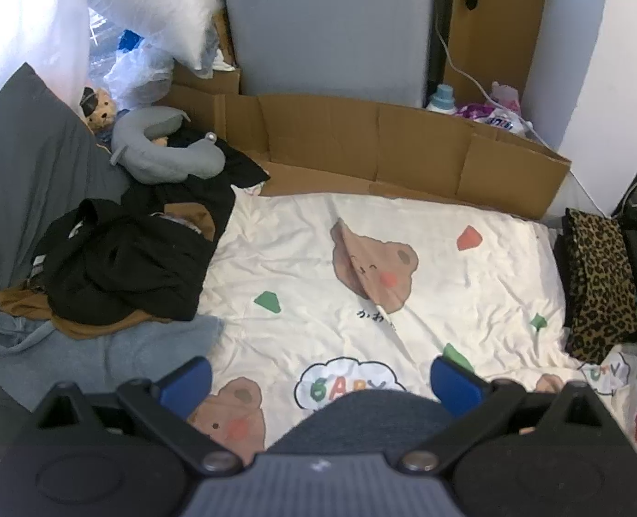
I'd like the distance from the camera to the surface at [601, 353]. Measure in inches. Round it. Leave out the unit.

19

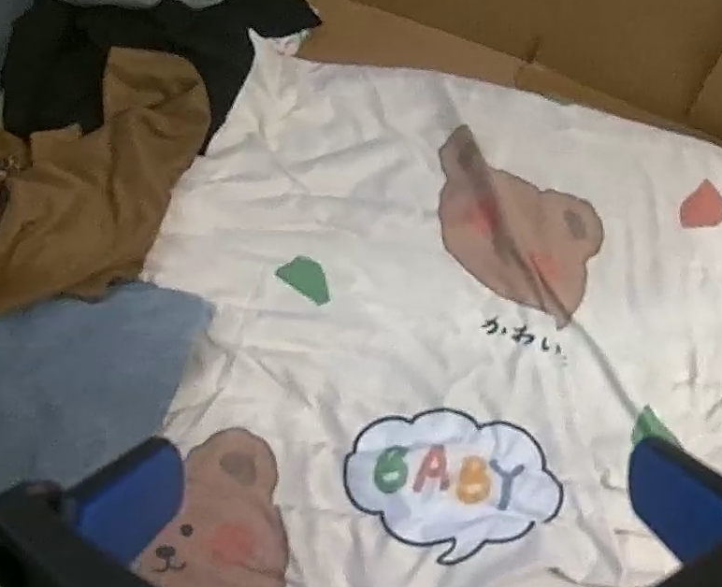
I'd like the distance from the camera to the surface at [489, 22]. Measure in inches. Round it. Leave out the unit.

30

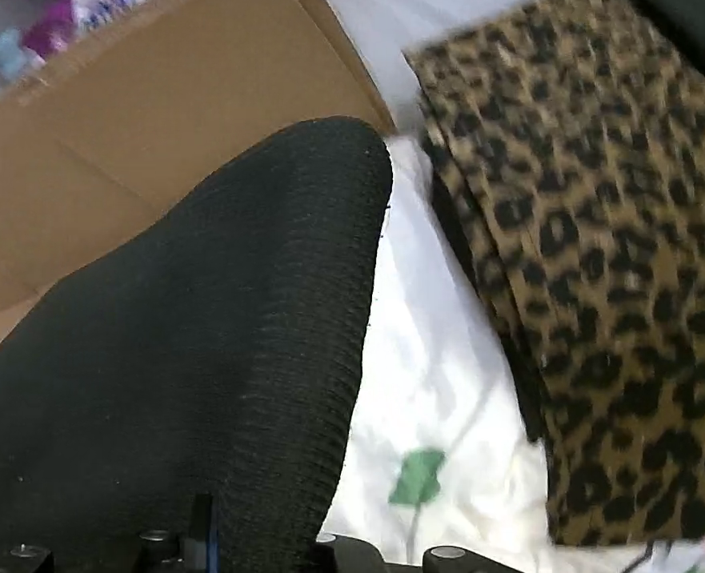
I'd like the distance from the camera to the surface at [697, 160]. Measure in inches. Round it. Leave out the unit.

12

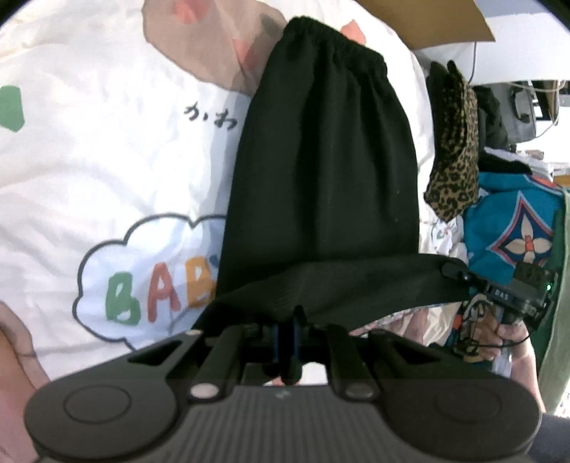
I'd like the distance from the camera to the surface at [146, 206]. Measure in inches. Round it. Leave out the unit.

7

